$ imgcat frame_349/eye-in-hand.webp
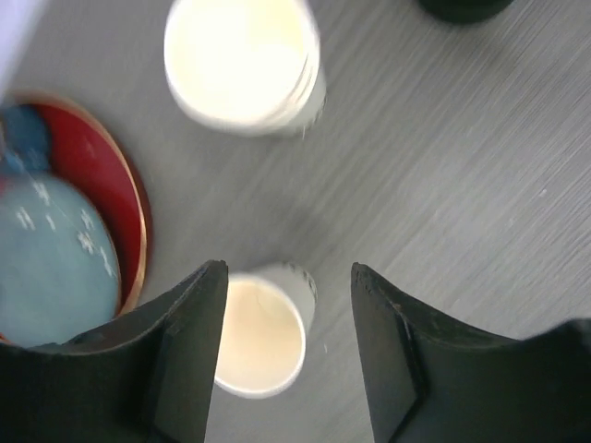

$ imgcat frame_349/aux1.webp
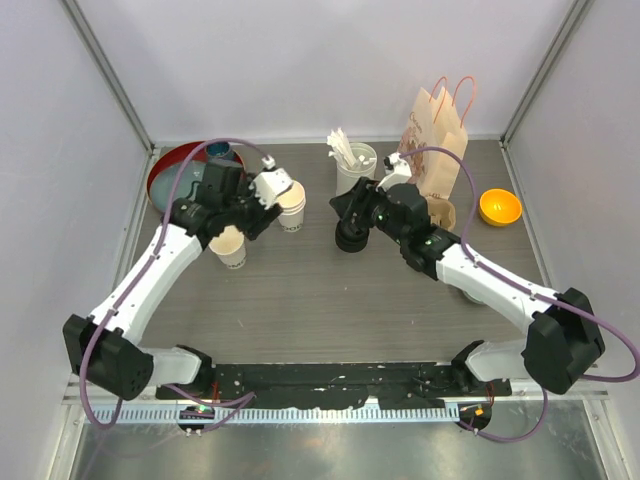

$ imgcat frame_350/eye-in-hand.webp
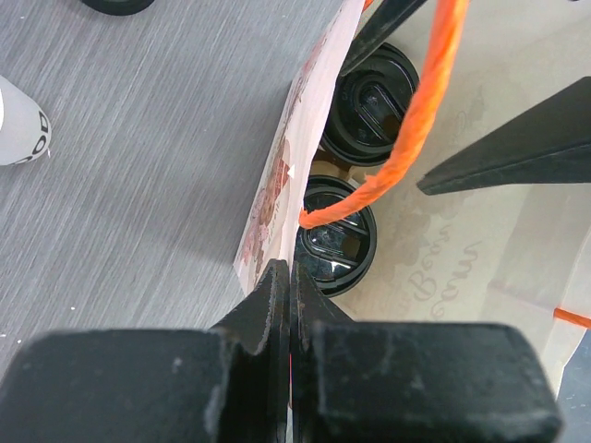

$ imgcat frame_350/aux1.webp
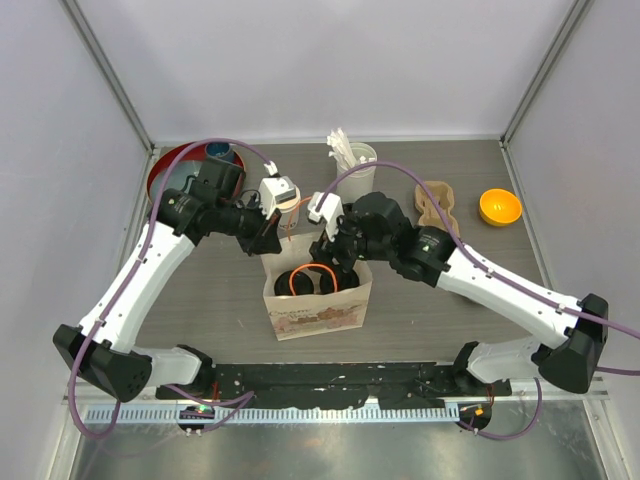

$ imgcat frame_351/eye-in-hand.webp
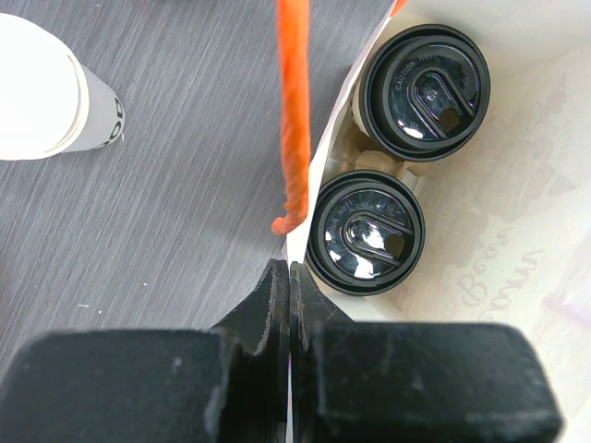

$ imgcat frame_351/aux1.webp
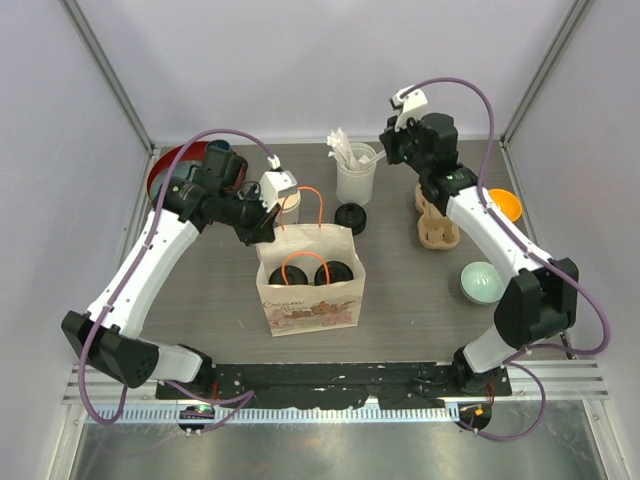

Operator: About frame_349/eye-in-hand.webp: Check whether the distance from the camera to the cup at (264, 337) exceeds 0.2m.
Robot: Yes
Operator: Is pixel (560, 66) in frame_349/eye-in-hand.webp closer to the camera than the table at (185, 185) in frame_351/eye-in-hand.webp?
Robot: Yes
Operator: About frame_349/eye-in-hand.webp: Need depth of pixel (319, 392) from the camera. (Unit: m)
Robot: 0.364m
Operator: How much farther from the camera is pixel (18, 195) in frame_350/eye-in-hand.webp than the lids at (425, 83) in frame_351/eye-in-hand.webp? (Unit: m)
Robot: 0.059m
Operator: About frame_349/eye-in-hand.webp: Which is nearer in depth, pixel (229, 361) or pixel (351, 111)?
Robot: Pixel (229, 361)
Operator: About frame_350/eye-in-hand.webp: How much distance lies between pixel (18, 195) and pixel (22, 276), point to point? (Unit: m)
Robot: 0.077m
